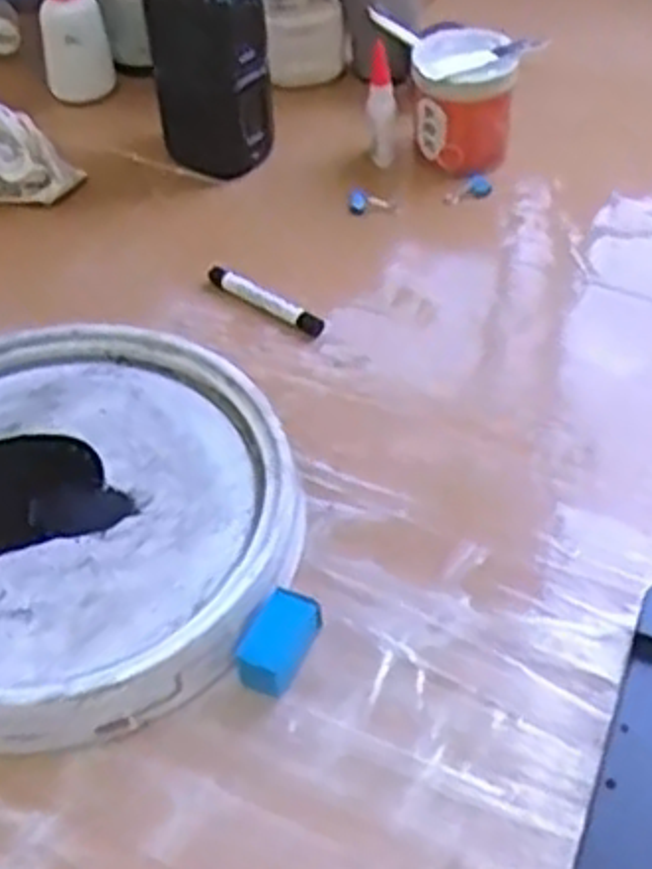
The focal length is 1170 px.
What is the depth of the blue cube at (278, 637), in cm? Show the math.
Edge pixels: (301, 593), (250, 689)
Physical span ≈ 5.9 cm
Span in pixels = √((301 - 250)² + (689 - 593)²) = 109 px
Depth = focal length · physical span / span in pixels = 1170 · 5.9 / 109 = 63.3 cm
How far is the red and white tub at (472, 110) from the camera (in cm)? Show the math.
Edge pixels: (467, 26), (467, 176)
Physical span ≈ 12.3 cm
Span in pixels = 176 - 26 = 150 px
Depth = focal length · physical span / span in pixels = 1170 · 12.3 / 150 = 95.9 cm
